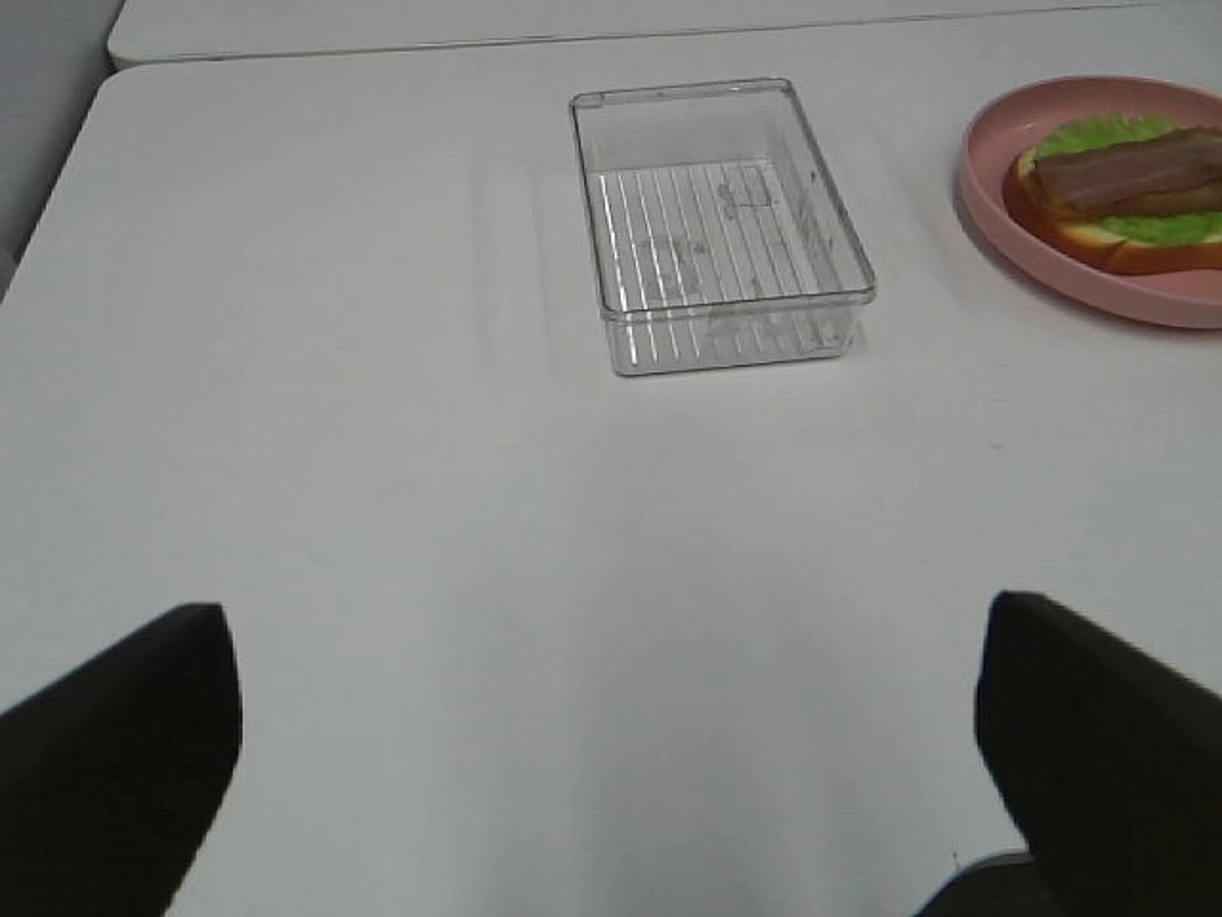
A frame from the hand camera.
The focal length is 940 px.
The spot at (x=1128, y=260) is 17 mm above the work surface.
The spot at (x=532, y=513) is 0 mm above the work surface.
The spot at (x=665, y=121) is 30 mm above the work surface.
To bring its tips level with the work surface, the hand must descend 240 mm.
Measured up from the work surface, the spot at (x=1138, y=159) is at 46 mm.
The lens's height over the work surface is 352 mm.
